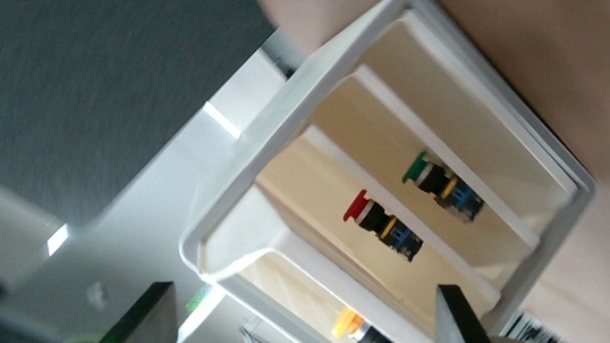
Input: How far does the TCP still need to travel forward to reach the level of the green-capped button at [441, 184] in inches? Reply in plain English.
Output: Roughly 10.2 in ahead of the tips.
Input: Say how far the tool tip is from the red-capped button at [382, 225]. (in inches) Reply in plain English.
Output: Around 10.3 in, I'd say.
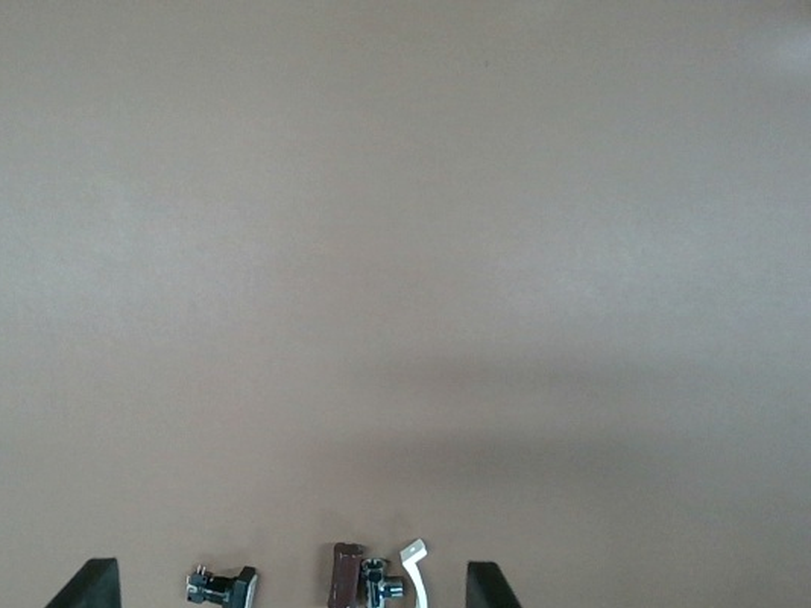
Input: How far does the TCP still need to travel forward to reach the level of the dark brown clip at [343, 578] in inches? Reply in plain English.
Output: Roughly 15.1 in ahead of the tips.
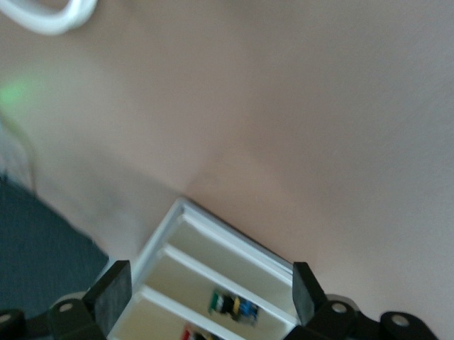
Input: How far does the TCP still need to travel forward to reach the level of the drawers at [212, 273] in inches? Reply in plain English.
Output: Roughly 9.8 in ahead of the tips.
